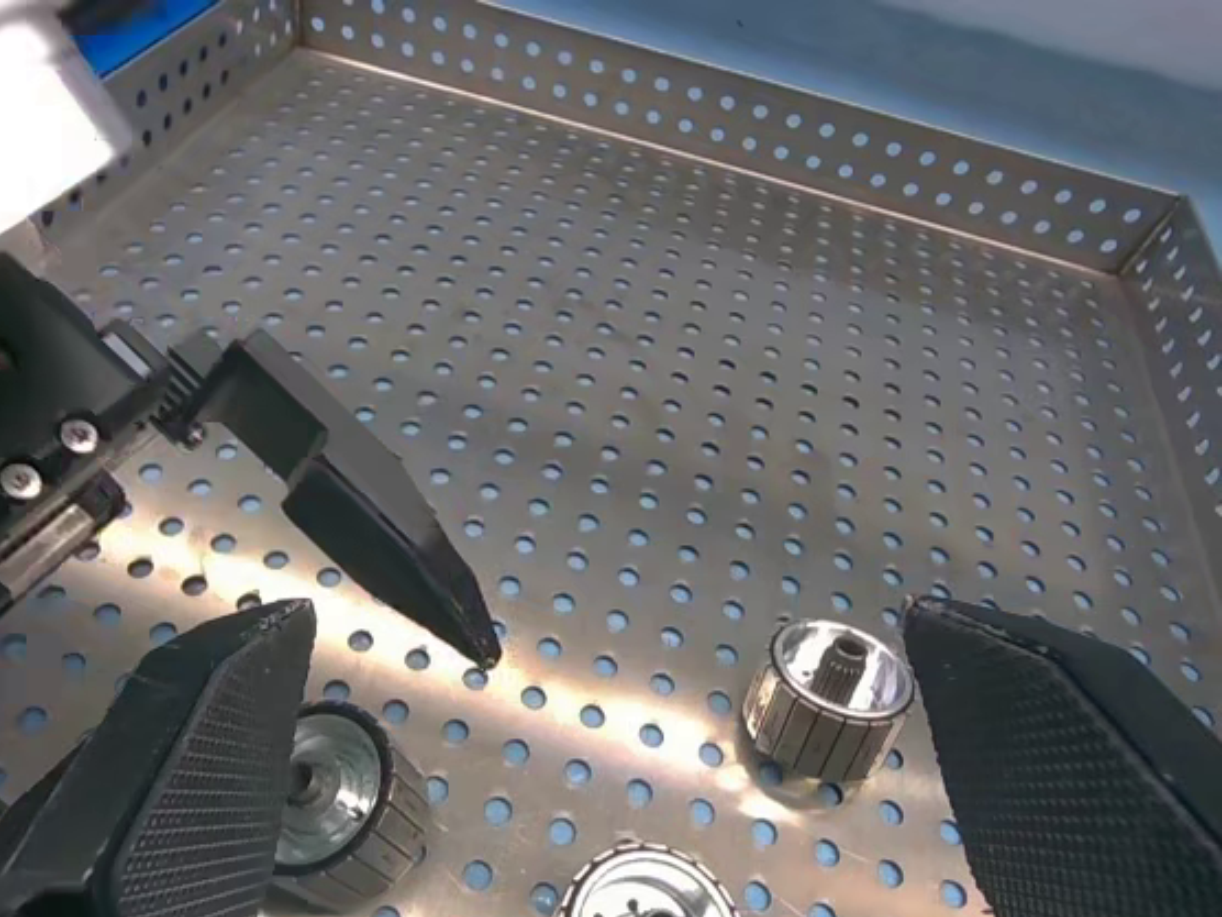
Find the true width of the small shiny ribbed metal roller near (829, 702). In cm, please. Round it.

4cm

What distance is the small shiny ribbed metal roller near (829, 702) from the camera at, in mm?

227mm

